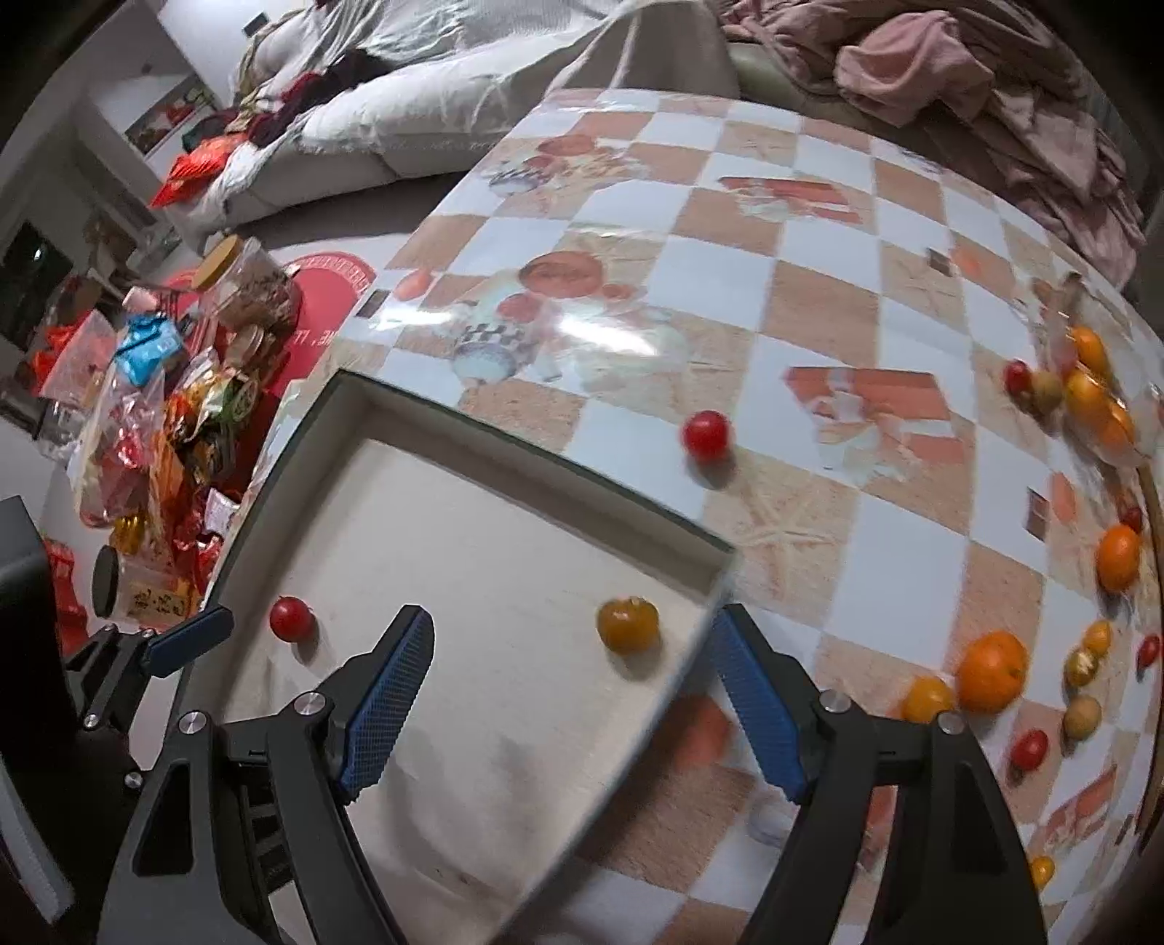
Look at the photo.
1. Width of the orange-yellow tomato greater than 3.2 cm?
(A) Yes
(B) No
(B)
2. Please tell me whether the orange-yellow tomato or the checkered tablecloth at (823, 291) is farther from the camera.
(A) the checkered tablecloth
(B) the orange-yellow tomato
(A)
